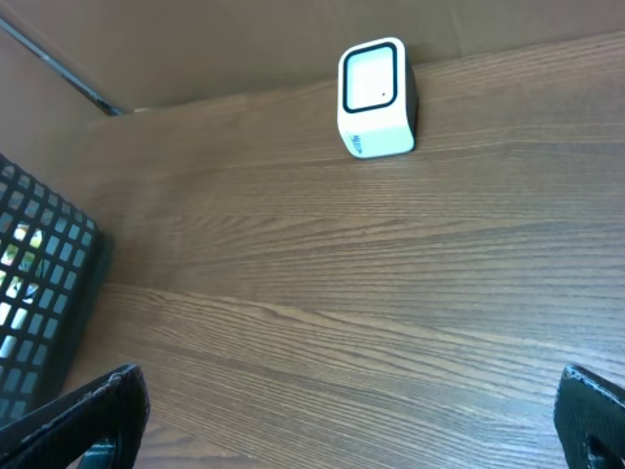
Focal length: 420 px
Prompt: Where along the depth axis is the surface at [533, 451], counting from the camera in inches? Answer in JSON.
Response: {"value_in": 12.8}

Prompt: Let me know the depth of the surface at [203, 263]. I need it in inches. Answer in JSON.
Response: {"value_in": 24.3}

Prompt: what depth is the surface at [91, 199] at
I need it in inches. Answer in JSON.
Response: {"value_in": 33.7}

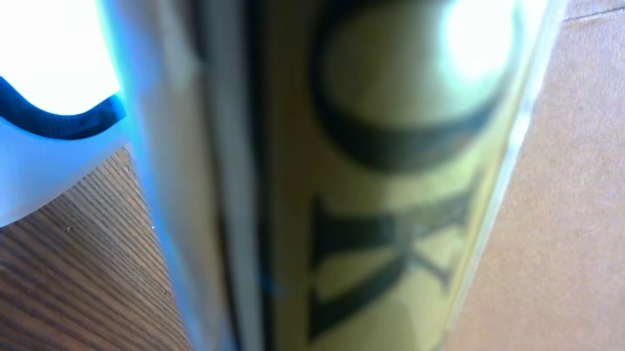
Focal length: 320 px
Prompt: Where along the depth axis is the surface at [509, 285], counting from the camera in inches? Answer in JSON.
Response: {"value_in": 10.9}

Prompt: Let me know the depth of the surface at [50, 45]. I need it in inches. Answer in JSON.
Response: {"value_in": 3.0}

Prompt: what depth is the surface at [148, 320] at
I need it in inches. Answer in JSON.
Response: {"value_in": 6.6}

